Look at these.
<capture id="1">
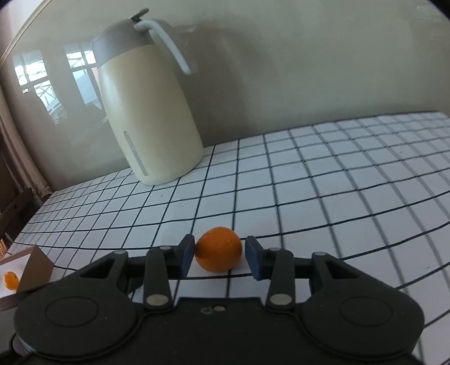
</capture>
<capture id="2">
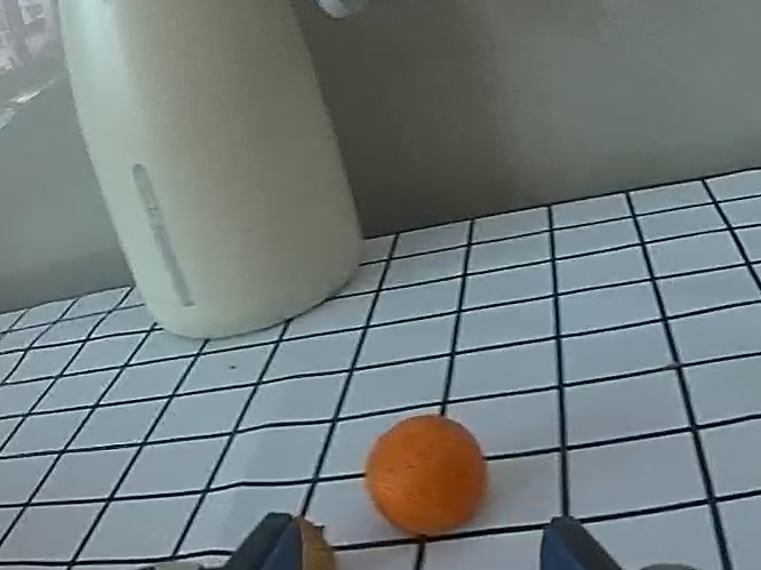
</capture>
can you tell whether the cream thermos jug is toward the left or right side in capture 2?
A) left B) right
A
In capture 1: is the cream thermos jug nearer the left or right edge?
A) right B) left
B
